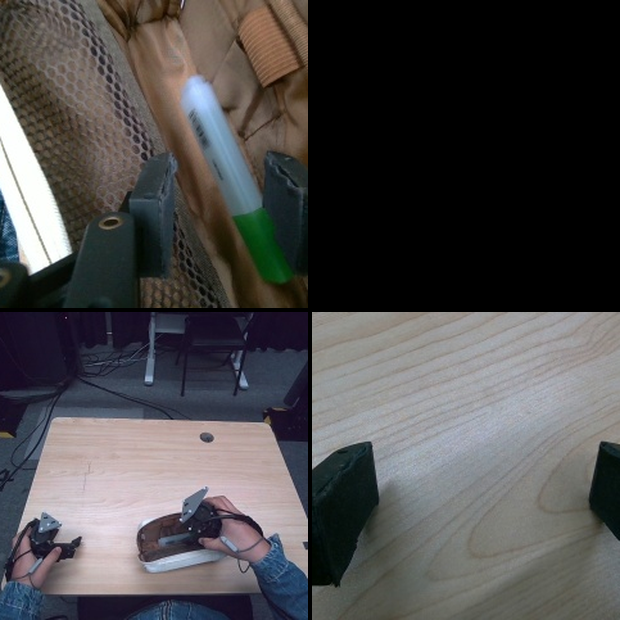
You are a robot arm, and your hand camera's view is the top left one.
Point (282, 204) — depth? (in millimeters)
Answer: ~77 mm.
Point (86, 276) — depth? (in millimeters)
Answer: ~54 mm.
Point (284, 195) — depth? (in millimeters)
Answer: ~76 mm.
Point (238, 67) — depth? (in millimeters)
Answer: ~123 mm.
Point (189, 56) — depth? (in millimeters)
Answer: ~168 mm.
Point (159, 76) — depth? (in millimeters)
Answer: ~175 mm.
